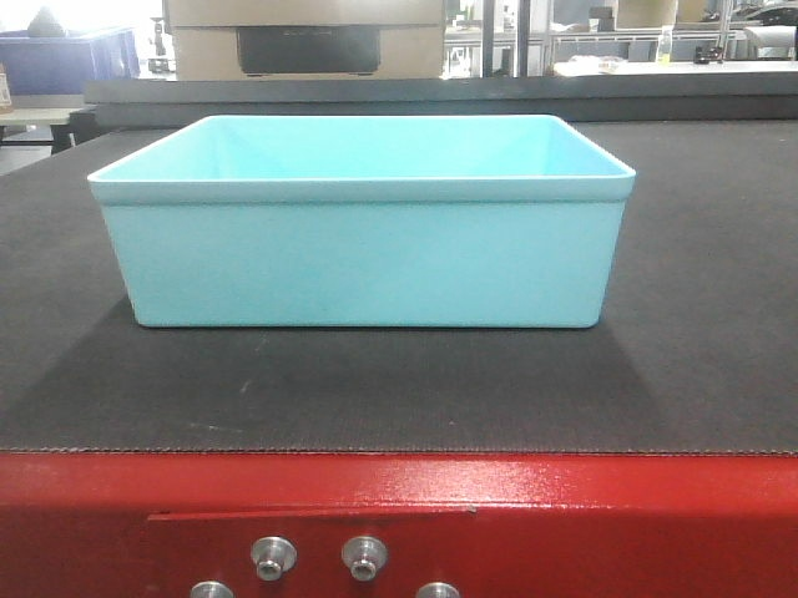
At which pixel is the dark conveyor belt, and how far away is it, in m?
(695, 333), 0.386 m
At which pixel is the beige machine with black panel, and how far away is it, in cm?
(211, 39), 109.7 cm
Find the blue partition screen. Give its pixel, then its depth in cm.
(31, 64), 176.9 cm
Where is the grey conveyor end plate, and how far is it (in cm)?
(595, 100), 107.1 cm
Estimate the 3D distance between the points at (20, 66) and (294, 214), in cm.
183.2
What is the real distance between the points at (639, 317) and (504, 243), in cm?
11.8
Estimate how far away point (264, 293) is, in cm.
38.5
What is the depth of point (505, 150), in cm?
57.0
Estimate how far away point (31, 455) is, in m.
0.292
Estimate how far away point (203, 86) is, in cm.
111.0
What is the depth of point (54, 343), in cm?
38.7
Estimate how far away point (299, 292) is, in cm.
38.4
